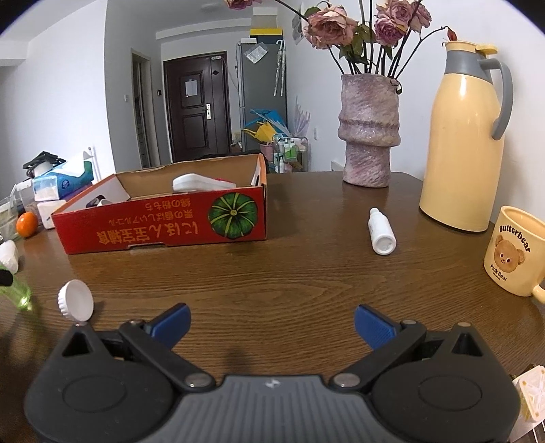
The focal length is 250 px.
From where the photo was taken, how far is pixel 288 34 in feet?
6.575

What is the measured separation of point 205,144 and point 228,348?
15.711 feet

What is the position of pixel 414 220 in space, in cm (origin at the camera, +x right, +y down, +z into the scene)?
(22.5, -4.1, 36.1)

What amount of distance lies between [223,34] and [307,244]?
4.904 m

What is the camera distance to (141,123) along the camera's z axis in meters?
3.081

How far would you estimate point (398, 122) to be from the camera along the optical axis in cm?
43.2

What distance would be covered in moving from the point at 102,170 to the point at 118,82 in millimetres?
1119

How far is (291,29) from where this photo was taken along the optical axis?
1.876 meters

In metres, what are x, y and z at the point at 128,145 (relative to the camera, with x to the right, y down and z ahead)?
(-1.841, -1.280, 2.646)

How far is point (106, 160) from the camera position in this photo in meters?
2.243

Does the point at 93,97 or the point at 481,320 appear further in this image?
the point at 93,97

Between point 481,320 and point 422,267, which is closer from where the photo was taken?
point 481,320

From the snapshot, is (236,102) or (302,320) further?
(236,102)

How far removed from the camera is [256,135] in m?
2.552

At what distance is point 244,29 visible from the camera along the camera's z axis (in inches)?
127.91

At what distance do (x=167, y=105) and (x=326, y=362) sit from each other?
4985 mm

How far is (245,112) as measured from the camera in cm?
269.1
